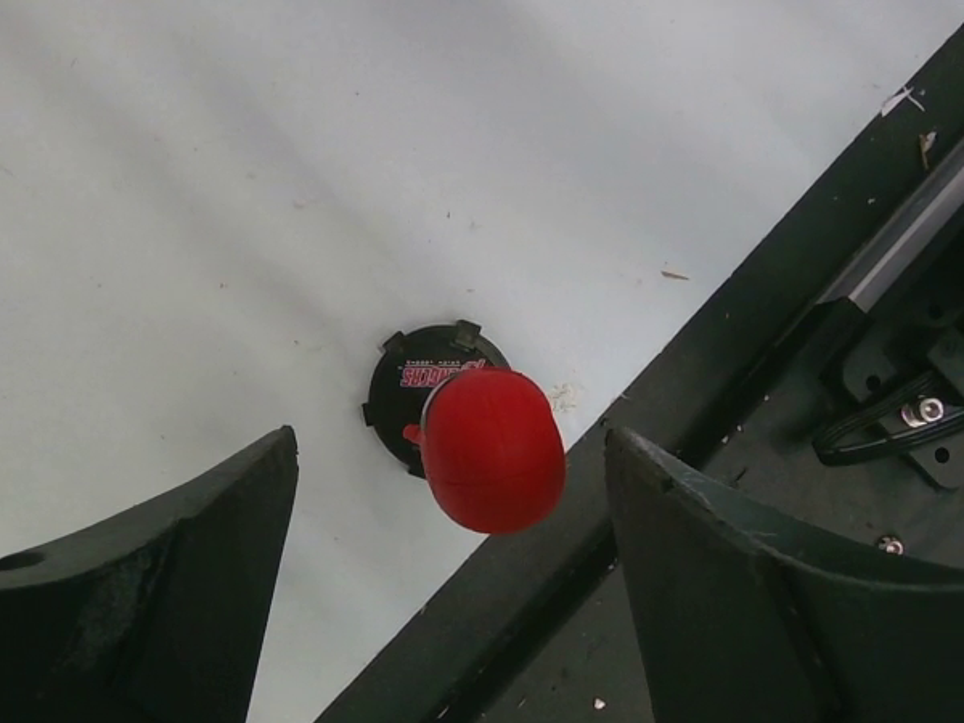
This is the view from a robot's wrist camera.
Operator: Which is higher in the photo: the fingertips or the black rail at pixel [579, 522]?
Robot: the fingertips
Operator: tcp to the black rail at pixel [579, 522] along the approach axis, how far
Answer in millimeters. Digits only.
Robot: 27
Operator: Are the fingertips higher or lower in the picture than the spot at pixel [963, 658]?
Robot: higher
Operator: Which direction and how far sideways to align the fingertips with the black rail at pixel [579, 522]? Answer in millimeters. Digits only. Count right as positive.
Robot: 50
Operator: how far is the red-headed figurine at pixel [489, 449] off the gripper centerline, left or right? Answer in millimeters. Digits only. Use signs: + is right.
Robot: 10
